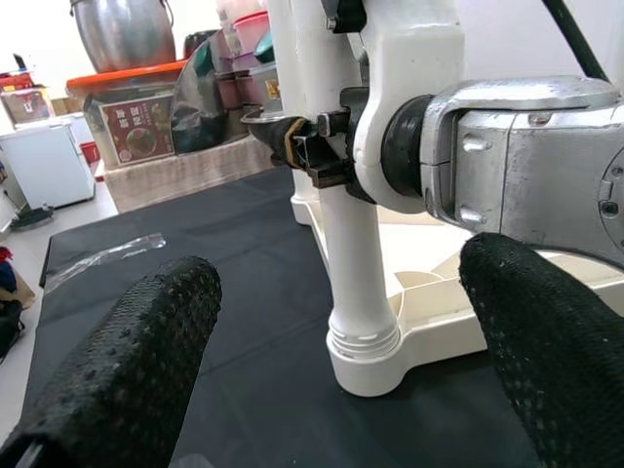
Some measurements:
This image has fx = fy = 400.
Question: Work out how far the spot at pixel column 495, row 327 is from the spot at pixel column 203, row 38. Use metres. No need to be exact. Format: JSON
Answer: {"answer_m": 1.41}

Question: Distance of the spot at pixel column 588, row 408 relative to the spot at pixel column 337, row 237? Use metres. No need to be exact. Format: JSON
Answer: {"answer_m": 0.19}

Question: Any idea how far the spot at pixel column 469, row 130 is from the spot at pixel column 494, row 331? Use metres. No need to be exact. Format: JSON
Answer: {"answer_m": 0.08}

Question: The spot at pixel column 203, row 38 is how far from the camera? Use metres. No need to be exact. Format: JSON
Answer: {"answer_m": 1.28}

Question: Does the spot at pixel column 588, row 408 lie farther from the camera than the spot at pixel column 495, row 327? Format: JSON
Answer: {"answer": false}

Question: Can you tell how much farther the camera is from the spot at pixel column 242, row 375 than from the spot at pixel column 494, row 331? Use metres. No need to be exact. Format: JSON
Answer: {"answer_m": 0.23}

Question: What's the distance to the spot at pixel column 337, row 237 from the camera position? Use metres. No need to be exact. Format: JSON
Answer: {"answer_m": 0.24}

